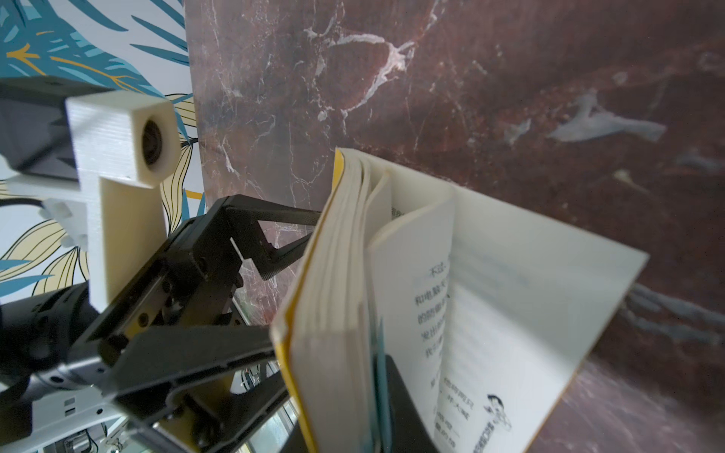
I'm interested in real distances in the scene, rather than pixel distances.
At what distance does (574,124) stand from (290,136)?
0.675ft

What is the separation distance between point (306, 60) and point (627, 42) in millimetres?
184

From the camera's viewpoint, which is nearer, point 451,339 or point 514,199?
point 514,199

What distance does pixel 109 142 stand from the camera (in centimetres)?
9.3

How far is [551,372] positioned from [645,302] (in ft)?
0.133

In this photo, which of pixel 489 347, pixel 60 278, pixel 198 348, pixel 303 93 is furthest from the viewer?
pixel 60 278

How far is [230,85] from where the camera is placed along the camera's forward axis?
1.120 ft

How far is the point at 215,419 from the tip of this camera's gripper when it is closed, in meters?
0.068

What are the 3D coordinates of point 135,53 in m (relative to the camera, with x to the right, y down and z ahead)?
(-0.440, -0.315, 0.507)

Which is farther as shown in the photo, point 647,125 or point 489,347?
point 489,347

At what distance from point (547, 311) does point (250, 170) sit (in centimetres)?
32.6

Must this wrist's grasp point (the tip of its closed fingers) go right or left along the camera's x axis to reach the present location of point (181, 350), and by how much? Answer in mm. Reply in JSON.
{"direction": "left", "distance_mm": 64}

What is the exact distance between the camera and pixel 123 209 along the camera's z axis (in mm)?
112

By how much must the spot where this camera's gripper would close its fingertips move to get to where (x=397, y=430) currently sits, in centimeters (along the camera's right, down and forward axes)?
(0.9, -0.5, -3.5)

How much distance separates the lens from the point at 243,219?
0.590 feet

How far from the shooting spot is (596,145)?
82 mm

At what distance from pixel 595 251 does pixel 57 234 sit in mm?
784

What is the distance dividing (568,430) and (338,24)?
225 mm

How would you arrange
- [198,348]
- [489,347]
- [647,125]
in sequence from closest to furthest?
[647,125]
[198,348]
[489,347]

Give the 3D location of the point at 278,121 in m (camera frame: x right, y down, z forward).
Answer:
(-0.076, -0.092, 0.250)

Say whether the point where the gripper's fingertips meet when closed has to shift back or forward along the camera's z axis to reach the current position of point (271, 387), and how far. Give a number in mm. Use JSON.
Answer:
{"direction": "forward", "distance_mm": 20}

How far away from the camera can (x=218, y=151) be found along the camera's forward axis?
0.444 metres

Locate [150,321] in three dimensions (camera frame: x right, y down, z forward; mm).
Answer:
(-98, 44, 121)

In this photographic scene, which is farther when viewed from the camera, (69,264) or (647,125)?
(69,264)

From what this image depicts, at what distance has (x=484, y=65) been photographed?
103mm

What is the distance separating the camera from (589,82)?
0.081 metres

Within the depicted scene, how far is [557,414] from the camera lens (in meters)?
0.101
